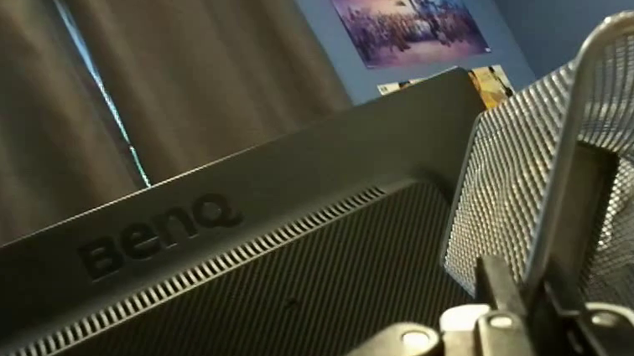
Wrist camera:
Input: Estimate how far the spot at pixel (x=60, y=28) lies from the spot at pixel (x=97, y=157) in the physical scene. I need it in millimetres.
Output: 405
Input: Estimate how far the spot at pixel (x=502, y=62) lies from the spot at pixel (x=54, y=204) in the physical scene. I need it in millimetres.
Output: 2263
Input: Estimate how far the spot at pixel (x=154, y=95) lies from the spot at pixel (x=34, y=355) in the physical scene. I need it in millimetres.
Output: 1287
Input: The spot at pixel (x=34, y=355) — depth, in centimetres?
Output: 36.8
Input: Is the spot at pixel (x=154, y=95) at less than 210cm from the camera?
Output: yes
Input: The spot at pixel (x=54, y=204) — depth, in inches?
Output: 52.9
